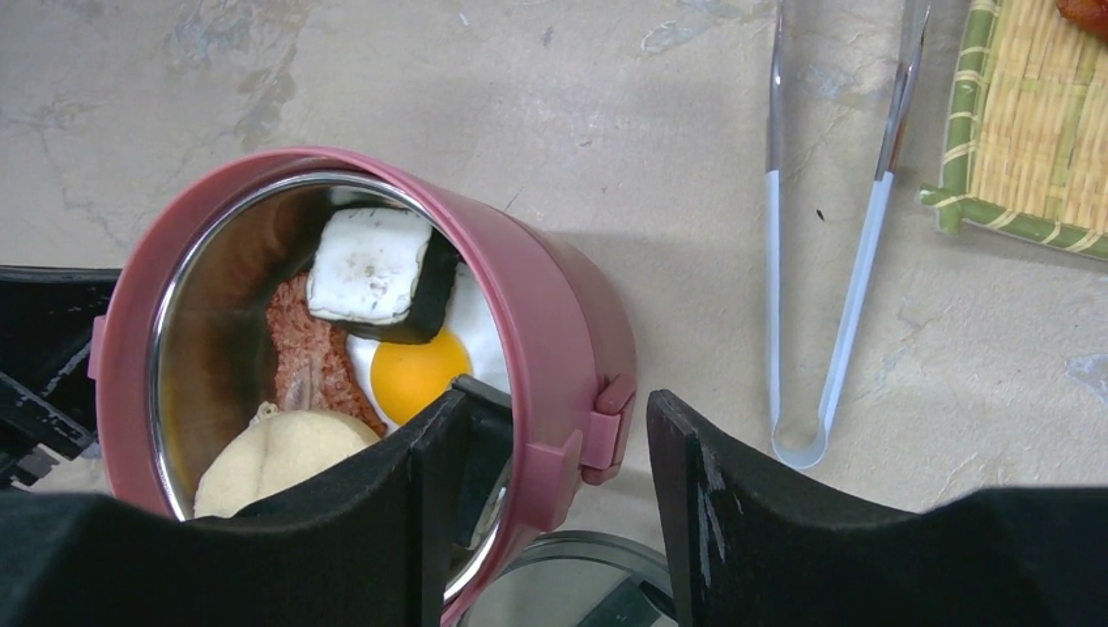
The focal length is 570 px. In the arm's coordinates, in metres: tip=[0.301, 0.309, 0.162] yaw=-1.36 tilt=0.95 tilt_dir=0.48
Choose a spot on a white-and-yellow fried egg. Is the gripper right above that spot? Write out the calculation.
White-and-yellow fried egg: pixel (405, 371)
Spot straight below the gripper: (557, 421)
Gap right in the picture ≈ -0.065 m
Gap up in the picture ≈ 0.013 m
Picture right, in the arm's axes = (cos(yaw), sin(yaw)) = (cos(-1.36), sin(-1.36)) = (0.209, -0.978)
Picture up, in the arm's axes = (-sin(yaw), cos(yaw)) = (0.978, 0.209)
Move = gap right × picture right + gap up × picture up = -0.065 × (0.209, -0.978) + 0.013 × (0.978, 0.209) = (-0.001, 0.066) m
Goal = tip + move = (0.301, 0.309) + (-0.001, 0.066) = (0.300, 0.375) m
Length of the move = √((-0.001)² + 0.066²) = 0.066 m
Lined up (within 0.02 m)? 0.066 ≥ 0.02, so no
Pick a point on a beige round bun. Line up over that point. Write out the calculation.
Beige round bun: pixel (294, 443)
Spot straight below the gripper: (557, 421)
Gap right in the picture ≈ -0.084 m
Gap up in the picture ≈ -0.009 m
Picture right, in the arm's axes = (cos(yaw), sin(yaw)) = (cos(-1.36), sin(-1.36)) = (0.209, -0.978)
Picture up, in the arm's axes = (-sin(yaw), cos(yaw)) = (0.978, 0.209)
Move = gap right × picture right + gap up × picture up = -0.084 × (0.209, -0.978) + (-0.009) × (0.978, 0.209) = (-0.026, 0.080) m
Goal = tip + move = (0.301, 0.309) + (-0.026, 0.080) = (0.275, 0.389) m
Length of the move = √((-0.026)² + 0.080²) = 0.084 m
Lined up to begin with (within 0.02 m)? 0.084 ≥ 0.02, so no
